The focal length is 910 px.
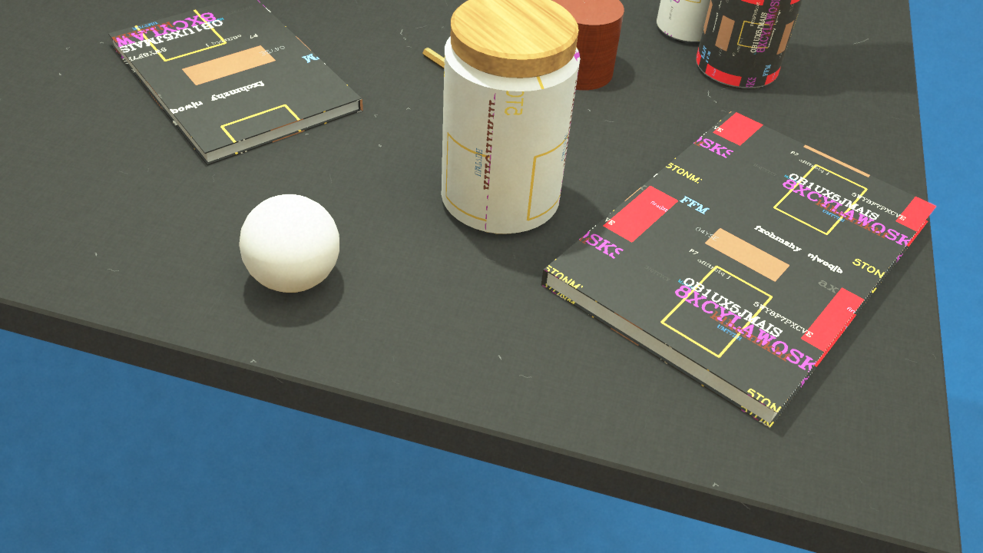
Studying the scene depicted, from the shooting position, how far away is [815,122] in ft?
2.251

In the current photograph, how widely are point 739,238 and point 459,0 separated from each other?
14.07 inches

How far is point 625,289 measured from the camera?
0.530m

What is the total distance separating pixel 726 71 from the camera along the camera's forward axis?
70.1 centimetres

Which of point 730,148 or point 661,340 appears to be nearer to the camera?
point 661,340

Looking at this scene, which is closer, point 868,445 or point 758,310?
point 868,445

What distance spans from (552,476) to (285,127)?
313 mm

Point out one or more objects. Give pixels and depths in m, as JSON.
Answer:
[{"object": "book", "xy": [233, 77], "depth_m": 0.665}, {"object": "ball", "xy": [289, 243], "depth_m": 0.493}]

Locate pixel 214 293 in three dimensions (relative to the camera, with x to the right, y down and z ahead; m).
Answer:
(-0.161, 0.010, 0.528)

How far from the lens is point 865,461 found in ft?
1.546

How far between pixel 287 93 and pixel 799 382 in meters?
0.402

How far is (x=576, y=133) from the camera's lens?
2.162 feet

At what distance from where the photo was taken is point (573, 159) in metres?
0.637

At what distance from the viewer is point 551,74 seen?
1.643ft

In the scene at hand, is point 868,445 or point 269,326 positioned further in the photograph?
point 269,326

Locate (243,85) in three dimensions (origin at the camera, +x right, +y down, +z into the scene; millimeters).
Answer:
(-180, -139, 658)

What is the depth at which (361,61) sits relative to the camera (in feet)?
2.329

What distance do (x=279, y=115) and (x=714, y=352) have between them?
0.341m
